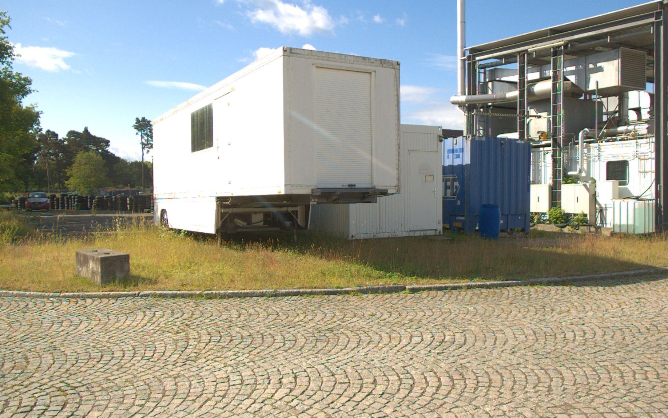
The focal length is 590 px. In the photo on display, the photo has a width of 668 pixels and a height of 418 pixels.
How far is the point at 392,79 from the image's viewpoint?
36.8 feet

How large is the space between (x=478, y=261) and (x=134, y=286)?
6186 mm

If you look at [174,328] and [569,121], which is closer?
[174,328]

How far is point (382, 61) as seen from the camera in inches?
438

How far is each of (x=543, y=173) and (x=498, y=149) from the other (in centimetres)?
600

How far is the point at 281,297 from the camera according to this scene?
8855 millimetres

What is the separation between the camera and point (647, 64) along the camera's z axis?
20579 mm

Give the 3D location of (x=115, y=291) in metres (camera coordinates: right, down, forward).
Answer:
(-3.40, 1.22, 9.17)

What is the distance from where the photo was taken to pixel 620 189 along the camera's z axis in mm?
19629

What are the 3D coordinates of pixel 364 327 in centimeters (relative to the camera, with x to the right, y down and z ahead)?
(35, 131, 683)

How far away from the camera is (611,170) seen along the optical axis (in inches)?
782

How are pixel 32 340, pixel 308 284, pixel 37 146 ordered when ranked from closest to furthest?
1. pixel 32 340
2. pixel 308 284
3. pixel 37 146

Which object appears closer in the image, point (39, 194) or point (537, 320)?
point (537, 320)

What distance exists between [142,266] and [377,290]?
192 inches

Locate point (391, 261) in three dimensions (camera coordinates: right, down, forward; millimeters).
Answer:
(1012, 890, 10390)

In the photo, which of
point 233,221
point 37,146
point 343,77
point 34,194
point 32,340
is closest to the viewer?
point 32,340

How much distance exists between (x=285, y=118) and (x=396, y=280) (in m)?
3.23

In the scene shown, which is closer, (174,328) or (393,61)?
(174,328)

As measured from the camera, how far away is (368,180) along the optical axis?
36.2ft

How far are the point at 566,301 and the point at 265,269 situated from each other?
4.93m

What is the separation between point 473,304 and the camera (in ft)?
26.6

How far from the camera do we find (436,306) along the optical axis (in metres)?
7.97

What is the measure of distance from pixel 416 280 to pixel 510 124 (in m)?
17.3
